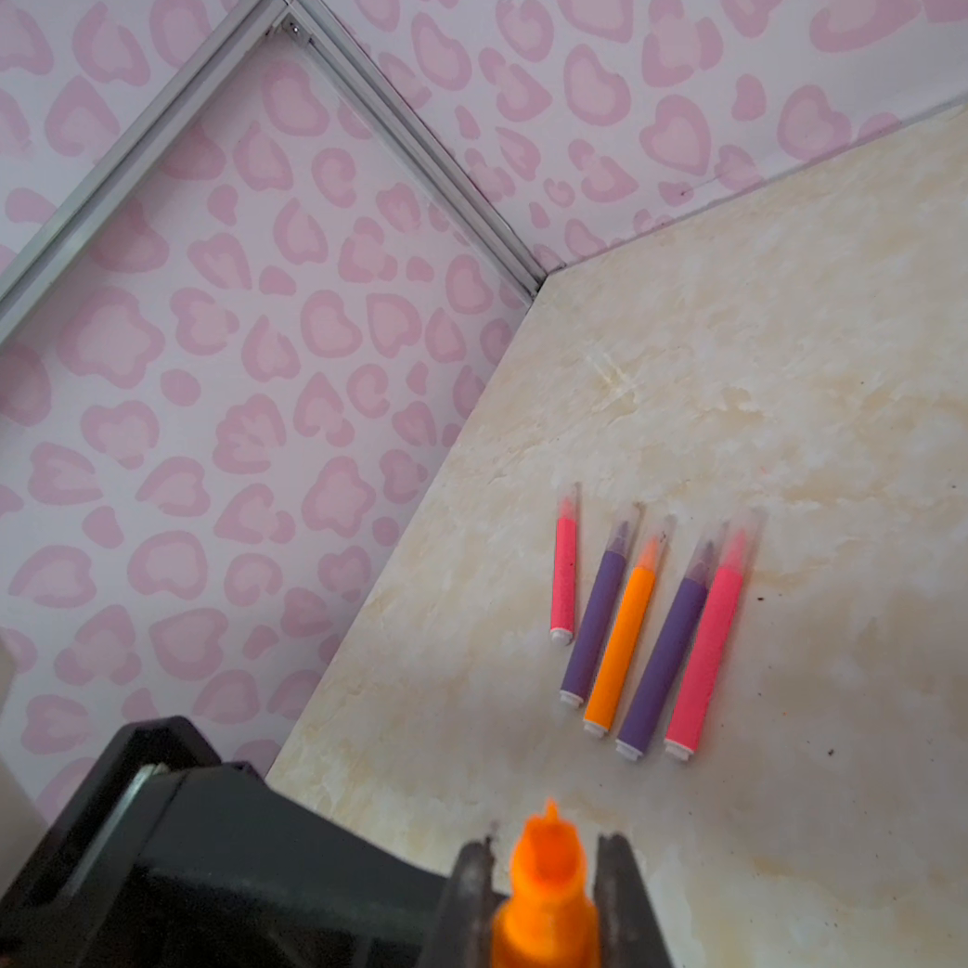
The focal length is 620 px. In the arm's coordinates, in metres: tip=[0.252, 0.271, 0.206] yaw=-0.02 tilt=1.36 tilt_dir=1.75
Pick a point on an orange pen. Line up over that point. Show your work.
Orange pen: at (548, 915)
Spot straight below the gripper: (529, 877)
Offset right in the picture: about 0.013 m
Offset up in the picture: about -0.010 m
Picture right, in the arm's axes = (cos(yaw), sin(yaw)) = (cos(-0.02), sin(-0.02)) = (1.000, -0.020)
Picture up, in the arm's axes = (-sin(yaw), cos(yaw)) = (0.020, 1.000)
Move = offset right * picture right + offset up * picture up = 0.013 * (1.000, -0.020) + (-0.010) * (0.020, 1.000) = (0.013, -0.010) m
Goal = tip + move = (0.252, 0.271) + (0.013, -0.010) = (0.265, 0.261) m
Length of the move = sqrt(0.013^2 + (-0.010)^2) = 0.016 m
Lined up before moving (within 0.02 m)? 0.016 < 0.02, so yes
